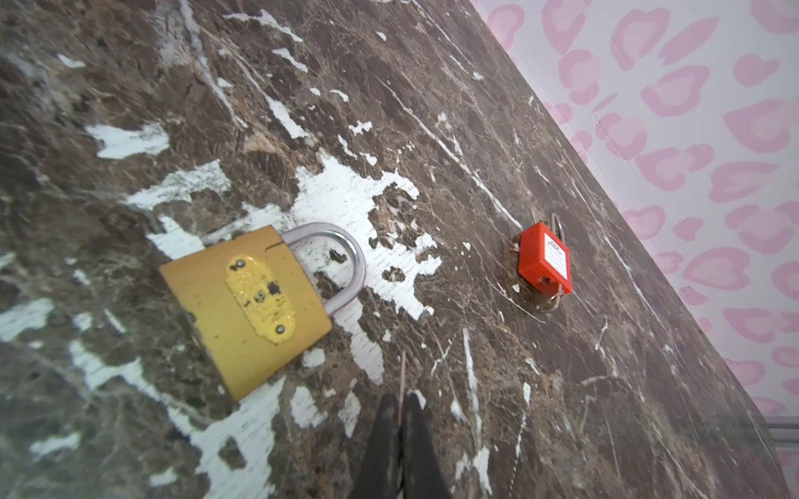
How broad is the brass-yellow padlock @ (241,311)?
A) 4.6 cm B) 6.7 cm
A

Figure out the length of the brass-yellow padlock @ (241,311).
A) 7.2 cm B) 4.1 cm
A

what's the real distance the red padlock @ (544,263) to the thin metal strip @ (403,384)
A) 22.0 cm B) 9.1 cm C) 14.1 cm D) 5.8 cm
C

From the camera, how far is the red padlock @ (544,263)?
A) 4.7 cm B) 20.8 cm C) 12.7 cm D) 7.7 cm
B

